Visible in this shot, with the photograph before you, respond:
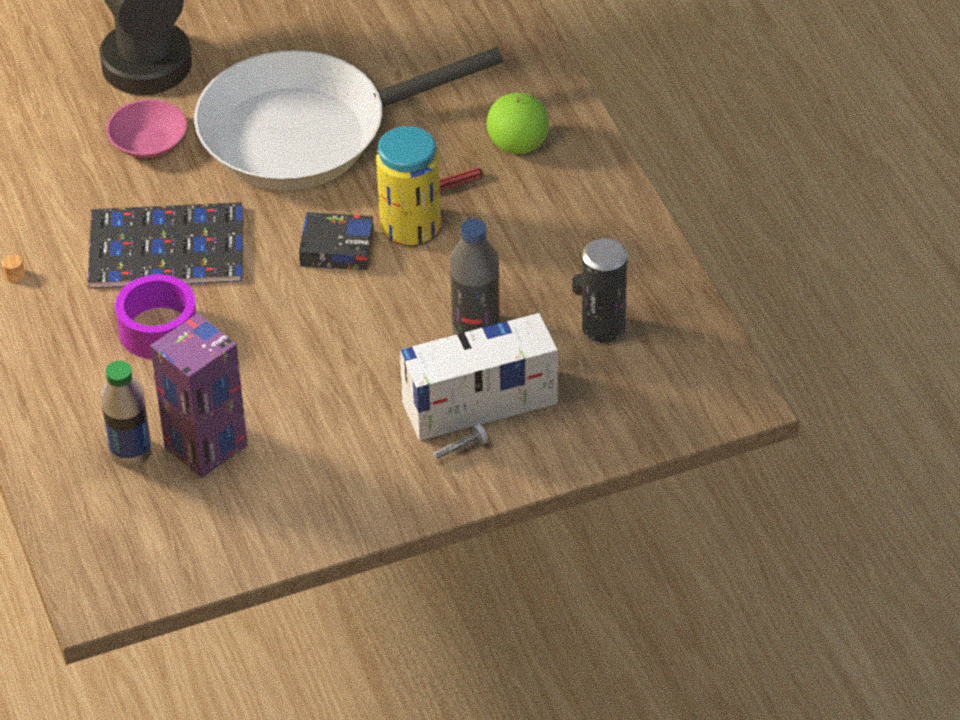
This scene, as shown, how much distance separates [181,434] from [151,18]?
25.97 inches

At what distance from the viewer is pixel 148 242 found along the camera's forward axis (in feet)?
12.783

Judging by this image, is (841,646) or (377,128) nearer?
(377,128)

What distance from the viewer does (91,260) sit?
3.877 metres

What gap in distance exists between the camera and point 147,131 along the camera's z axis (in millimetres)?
4044

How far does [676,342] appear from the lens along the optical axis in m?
3.780

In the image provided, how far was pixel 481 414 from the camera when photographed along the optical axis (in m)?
3.683

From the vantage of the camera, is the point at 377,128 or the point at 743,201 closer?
the point at 377,128

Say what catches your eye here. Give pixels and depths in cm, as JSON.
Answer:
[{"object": "book", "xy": [166, 244], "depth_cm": 389.3}, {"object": "bowl", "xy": [146, 128], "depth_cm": 404.7}]

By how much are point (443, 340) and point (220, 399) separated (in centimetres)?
27.4

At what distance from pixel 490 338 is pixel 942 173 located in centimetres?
158.3

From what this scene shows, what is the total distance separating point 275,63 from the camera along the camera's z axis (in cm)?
408.4

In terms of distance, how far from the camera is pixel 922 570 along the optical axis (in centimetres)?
448.4

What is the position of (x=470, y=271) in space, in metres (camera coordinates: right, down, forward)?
(-0.011, -0.104, 3.692)

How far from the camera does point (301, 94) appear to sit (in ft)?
13.407

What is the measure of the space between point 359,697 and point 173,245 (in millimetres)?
793

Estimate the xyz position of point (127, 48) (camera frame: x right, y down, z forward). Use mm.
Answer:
(-459, -405, 4072)

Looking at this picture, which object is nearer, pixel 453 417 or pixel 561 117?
pixel 453 417
